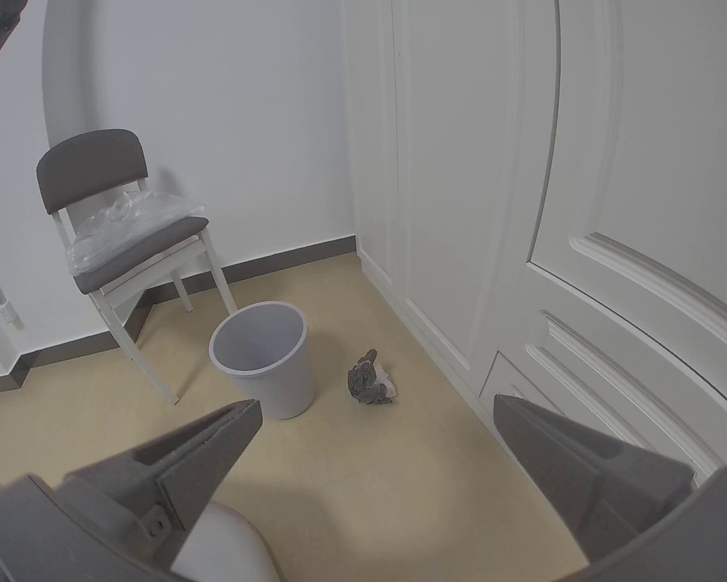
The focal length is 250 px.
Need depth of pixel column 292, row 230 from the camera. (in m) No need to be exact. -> The camera is 1.17 metres from pixel column 292, row 230.
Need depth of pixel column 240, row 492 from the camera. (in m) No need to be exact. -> The camera is 0.45 metres from pixel column 240, row 492.
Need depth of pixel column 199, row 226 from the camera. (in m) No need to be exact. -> The camera is 0.61 metres from pixel column 199, row 226.
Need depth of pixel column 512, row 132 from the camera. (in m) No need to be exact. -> The camera is 0.27 metres from pixel column 512, row 132.
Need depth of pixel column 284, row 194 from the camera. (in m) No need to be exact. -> The camera is 1.07 metres from pixel column 284, row 194.
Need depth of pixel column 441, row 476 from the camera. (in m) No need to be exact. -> The camera is 0.47 metres from pixel column 441, row 476.
